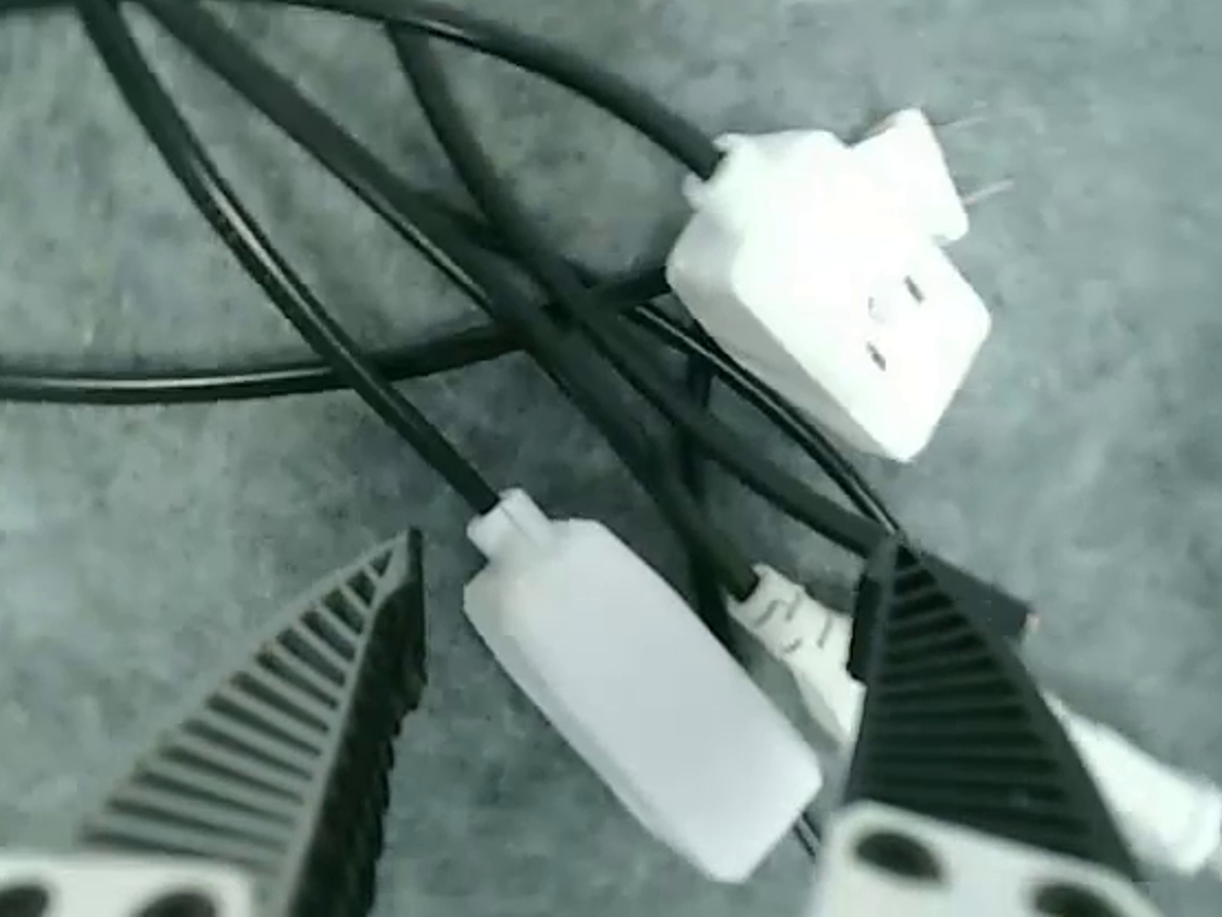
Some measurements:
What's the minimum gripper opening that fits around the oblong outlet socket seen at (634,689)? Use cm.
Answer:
Best guess: 2.3 centimetres.
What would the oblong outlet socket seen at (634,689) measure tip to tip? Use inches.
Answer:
Roughly 2.1 inches.
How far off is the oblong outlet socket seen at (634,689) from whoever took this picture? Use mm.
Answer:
123 millimetres, roughly.
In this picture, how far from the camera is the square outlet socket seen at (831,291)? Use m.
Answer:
Depth: 0.136 metres.
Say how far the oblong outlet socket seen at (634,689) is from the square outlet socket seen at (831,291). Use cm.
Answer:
Somewhere around 6.0 centimetres.
